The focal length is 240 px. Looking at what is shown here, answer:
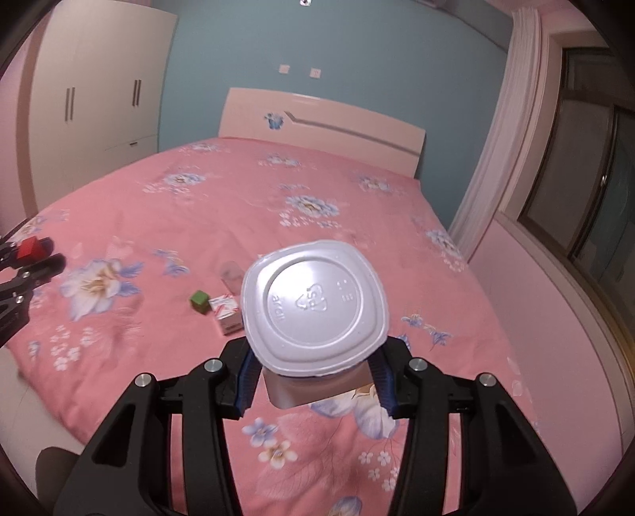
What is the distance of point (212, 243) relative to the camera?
0.62 m

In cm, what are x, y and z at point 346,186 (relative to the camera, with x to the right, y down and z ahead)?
(17.9, -41.0, 131.5)

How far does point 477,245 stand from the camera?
1.68m

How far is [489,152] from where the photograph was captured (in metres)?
1.46

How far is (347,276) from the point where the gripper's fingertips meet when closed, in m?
0.06

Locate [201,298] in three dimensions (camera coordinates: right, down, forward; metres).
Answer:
(-0.220, 0.074, 0.432)

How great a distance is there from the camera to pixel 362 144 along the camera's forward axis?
187.1 centimetres

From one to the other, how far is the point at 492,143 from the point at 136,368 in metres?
2.35

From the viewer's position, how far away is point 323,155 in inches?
71.31

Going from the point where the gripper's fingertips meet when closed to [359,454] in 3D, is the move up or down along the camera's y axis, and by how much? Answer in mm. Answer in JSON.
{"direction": "down", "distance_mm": 258}

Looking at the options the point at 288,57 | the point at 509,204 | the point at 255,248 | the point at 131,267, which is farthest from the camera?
the point at 288,57

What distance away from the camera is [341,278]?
0.08 m

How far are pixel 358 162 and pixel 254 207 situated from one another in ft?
4.39

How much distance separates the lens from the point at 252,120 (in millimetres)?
1865

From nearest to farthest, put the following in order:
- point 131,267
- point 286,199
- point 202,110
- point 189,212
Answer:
point 131,267 → point 189,212 → point 286,199 → point 202,110

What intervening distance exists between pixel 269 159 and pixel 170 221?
0.98 meters

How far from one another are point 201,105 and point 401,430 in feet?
8.88

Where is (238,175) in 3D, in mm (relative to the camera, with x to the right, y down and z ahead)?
(-379, -420, 1120)

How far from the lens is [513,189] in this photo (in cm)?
131.0

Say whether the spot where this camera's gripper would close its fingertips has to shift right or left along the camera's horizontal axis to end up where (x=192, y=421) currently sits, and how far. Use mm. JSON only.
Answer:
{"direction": "left", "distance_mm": 34}

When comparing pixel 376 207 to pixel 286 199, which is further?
pixel 376 207

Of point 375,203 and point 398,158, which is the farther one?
point 398,158

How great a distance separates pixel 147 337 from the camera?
34.5 cm

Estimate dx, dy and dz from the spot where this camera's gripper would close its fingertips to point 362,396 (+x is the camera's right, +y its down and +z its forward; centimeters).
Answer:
(8.1, 19.4, 23.3)

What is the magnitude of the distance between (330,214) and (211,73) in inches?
82.14

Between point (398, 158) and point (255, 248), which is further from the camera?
point (398, 158)

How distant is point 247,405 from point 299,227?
73.8 centimetres
